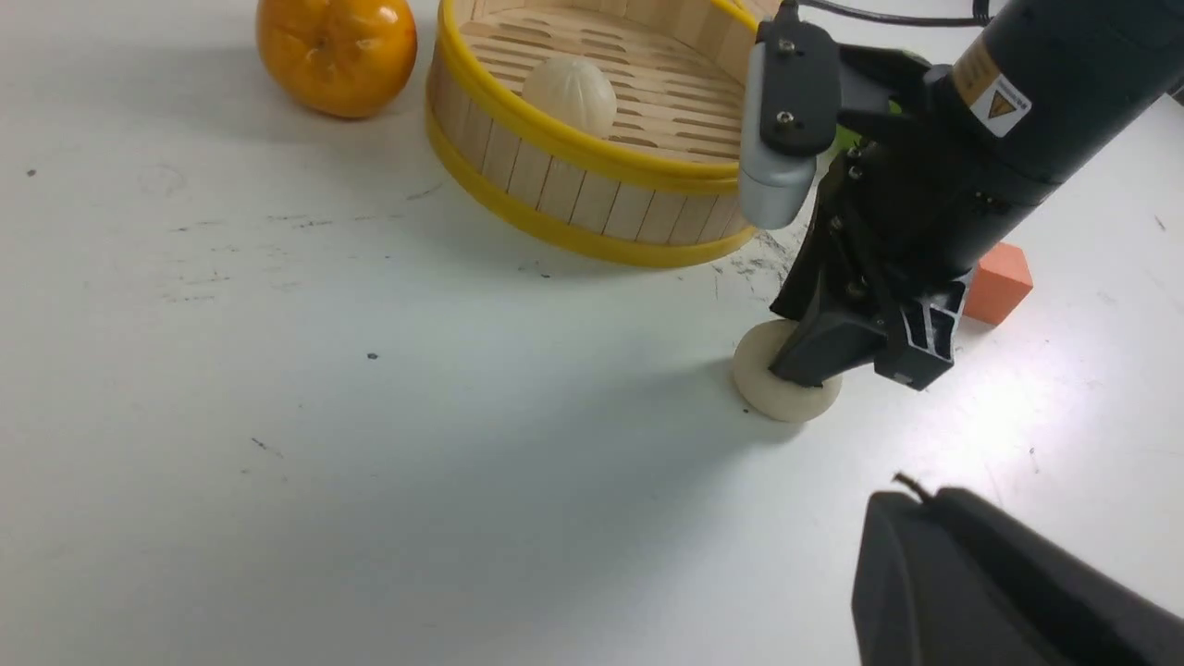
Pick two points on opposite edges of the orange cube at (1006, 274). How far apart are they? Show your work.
Actual size ≈ 5.0 cm
Edges: (989, 324), (1016, 246)
Apparent size = √((1016 − 989)² + (324 − 246)²) = 83 px
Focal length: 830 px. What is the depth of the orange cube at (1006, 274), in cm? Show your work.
Depth = focal length × actual size ÷ apparent size = 830 × 5.0 ÷ 83 = 50.0 cm
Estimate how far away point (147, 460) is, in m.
0.31
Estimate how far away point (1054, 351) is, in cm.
51.6
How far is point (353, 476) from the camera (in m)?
0.33
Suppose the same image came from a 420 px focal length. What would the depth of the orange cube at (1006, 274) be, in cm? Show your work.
Depth = focal length × actual size ÷ apparent size = 420 × 5.0 ÷ 83 = 25.3 cm
